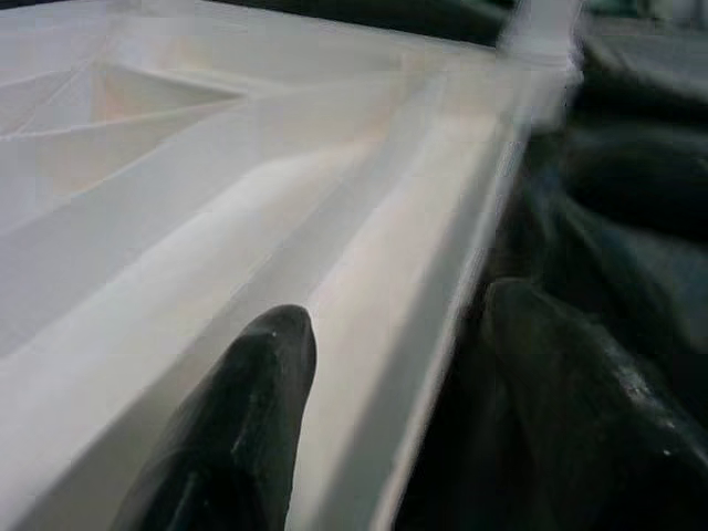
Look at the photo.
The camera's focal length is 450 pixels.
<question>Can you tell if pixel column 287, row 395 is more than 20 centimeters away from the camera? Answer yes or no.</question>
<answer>No</answer>
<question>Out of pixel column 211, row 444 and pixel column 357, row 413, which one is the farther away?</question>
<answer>Pixel column 357, row 413</answer>
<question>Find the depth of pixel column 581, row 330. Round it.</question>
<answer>7 centimeters</answer>
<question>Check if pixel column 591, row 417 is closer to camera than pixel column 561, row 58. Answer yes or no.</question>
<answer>Yes</answer>
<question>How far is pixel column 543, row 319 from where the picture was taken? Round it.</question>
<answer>8 centimeters</answer>
